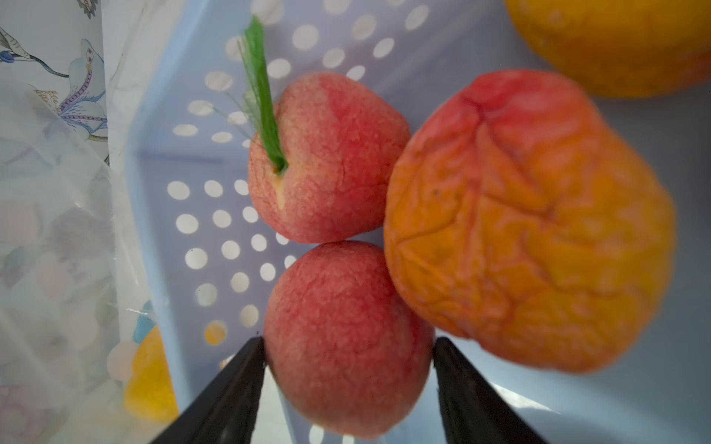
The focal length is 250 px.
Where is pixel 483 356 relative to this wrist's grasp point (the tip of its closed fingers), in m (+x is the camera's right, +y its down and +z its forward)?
(0.055, 0.004, 0.007)

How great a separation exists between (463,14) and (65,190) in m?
0.597

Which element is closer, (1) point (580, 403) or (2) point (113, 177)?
(1) point (580, 403)

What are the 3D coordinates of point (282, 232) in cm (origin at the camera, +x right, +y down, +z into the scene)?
(-2.5, 0.7, 9.7)

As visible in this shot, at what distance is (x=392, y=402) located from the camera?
74 millimetres

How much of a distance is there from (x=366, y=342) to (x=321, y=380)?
0.017m

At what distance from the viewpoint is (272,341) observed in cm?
8.4

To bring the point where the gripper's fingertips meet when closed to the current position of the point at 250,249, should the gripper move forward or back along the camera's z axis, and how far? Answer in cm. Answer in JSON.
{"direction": "forward", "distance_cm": 3.1}

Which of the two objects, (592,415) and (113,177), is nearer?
(592,415)

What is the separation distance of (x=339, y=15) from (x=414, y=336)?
9.5 centimetres

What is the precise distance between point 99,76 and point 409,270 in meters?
0.594

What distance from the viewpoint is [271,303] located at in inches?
3.58

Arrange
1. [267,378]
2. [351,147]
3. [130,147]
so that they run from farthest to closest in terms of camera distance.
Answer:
[267,378], [130,147], [351,147]

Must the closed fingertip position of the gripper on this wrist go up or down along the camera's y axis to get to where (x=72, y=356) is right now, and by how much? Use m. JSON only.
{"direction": "down", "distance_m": 0.196}

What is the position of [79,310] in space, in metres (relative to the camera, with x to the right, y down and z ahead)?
(-0.485, 0.166, 0.450)

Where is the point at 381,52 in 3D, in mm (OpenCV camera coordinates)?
(13, -57, 94)

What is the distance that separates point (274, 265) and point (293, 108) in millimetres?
81

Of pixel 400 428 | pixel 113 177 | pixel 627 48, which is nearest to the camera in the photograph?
pixel 627 48

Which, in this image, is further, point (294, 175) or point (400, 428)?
point (400, 428)

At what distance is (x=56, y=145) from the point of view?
1.278 feet

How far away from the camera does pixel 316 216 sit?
8.0cm

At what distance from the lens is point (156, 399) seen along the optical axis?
0.161 meters

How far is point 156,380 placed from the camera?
0.162m

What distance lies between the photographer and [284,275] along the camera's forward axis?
3.67 inches

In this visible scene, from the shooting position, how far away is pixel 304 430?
112 mm

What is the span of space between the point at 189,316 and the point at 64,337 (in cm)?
58.4

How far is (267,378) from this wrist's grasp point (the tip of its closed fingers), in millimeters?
85
